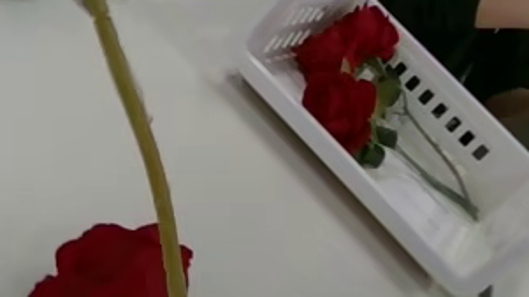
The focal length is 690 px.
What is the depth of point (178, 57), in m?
0.70
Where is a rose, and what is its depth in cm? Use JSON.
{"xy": [347, 108], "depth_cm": 72.2}
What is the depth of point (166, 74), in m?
0.66
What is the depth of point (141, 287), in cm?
35.3
